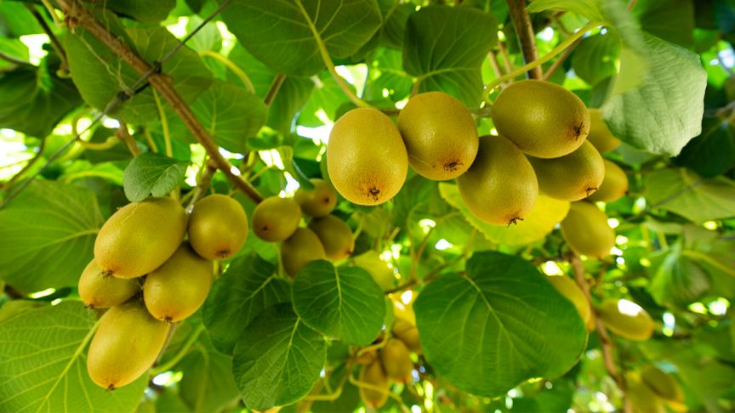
A string stretched from the cluster of kiwifruit @ (487, 161) to the golden kiwifruit @ (367, 157) would measure 4 inches.
Measured across, the small unripe fruit @ (218, 227) comes to 2 inches.
Measured end to end, the cluster of kiwifruit @ (487, 161) is approximately 8 inches.
The small unripe fruit @ (218, 227) sits 16 inches from the camera.
